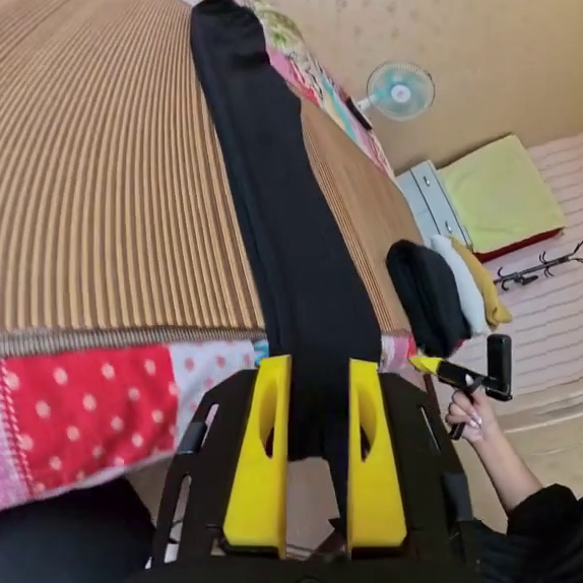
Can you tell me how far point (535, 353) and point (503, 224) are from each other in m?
1.179

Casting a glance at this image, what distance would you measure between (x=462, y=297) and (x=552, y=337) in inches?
80.79

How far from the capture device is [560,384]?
1754 mm

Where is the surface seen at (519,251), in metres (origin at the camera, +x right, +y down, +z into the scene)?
(1.964, -0.479, 2.066)

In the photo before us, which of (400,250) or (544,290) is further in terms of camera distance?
(544,290)

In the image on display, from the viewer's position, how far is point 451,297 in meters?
0.773

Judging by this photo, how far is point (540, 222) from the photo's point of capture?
179.6 centimetres

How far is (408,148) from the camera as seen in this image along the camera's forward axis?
2.210 m

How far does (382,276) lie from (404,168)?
2.198 m

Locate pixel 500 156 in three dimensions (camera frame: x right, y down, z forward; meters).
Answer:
(1.731, -1.307, 2.020)

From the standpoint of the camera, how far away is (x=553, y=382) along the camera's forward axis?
180.3cm

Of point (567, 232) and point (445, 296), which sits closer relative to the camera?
point (445, 296)

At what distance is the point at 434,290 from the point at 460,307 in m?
0.166

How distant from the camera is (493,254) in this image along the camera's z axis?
2.123 meters

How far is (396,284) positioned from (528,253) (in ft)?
7.143

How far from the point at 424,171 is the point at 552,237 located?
4.184 ft

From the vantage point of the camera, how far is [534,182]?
1.841 m

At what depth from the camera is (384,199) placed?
1.065 metres

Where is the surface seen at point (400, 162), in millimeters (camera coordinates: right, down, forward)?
(911, -1188, 2360)

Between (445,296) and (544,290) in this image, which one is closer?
(445,296)

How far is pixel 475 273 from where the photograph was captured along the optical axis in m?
0.830
